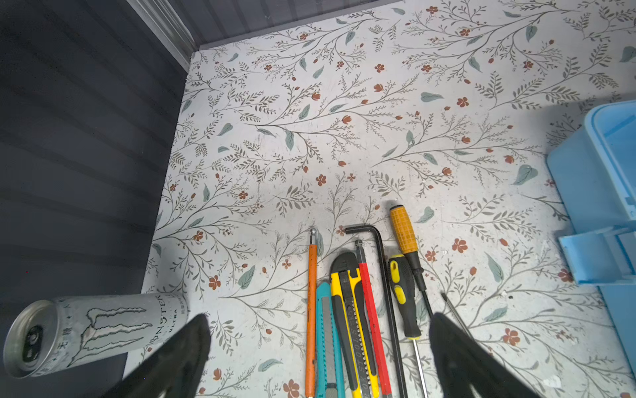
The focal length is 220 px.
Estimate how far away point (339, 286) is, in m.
0.269
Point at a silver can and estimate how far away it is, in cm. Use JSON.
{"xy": [65, 332], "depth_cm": 18.5}
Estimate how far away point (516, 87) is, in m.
0.322
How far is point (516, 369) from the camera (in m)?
0.227
